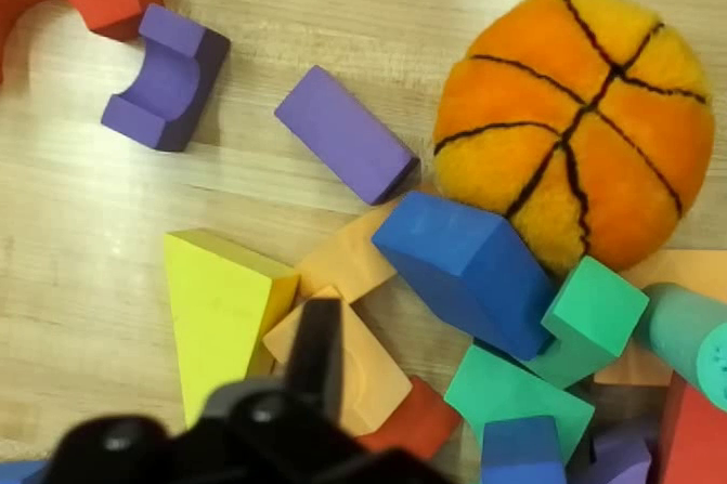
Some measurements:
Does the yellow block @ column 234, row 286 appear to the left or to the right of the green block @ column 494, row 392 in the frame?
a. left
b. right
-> a. left
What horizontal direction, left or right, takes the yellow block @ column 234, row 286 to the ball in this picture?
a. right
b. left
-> a. right
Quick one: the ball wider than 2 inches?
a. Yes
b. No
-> a. Yes
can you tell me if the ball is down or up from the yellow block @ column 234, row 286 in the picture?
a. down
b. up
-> b. up
